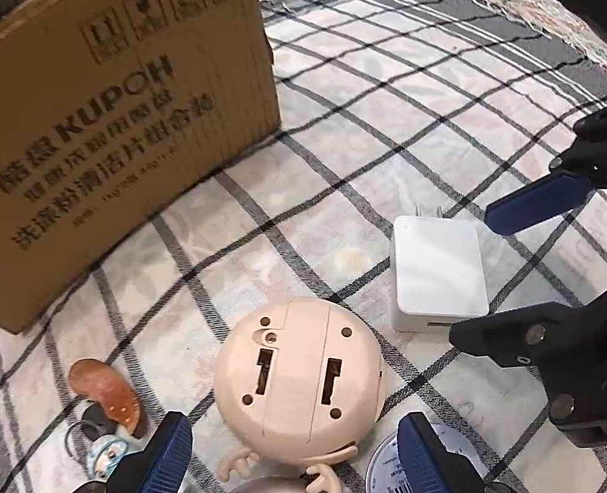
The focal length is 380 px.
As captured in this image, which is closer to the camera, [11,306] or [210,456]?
[210,456]

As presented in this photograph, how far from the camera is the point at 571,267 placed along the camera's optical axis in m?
0.186

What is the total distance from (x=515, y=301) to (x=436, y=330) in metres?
0.052

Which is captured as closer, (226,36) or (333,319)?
(333,319)

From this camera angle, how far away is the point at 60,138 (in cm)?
15.0

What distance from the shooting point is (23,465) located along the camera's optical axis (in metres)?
0.145

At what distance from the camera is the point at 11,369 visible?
17.9 cm

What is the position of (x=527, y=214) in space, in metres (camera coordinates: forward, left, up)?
(0.147, -0.100, 0.019)

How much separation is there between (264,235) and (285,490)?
0.442 feet

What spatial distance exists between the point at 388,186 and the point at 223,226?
0.101m

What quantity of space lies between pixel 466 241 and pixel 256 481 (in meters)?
0.146

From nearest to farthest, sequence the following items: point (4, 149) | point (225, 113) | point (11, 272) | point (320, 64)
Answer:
point (4, 149) < point (11, 272) < point (225, 113) < point (320, 64)

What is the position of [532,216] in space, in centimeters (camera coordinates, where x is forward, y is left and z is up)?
(14.6, -10.2, 1.8)

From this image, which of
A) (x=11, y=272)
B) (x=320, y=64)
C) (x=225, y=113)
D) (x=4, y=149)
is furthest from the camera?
(x=320, y=64)

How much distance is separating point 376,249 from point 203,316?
0.098m

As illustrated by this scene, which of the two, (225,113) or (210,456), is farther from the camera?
(225,113)

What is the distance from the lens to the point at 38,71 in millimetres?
121

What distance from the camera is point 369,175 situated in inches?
9.04

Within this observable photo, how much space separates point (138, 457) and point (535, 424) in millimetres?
172

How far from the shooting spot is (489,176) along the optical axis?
22.6cm

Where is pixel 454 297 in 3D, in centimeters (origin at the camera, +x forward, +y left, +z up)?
(15.8, -6.8, -2.1)

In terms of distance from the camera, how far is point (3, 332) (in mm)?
195

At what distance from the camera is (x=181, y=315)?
189 millimetres
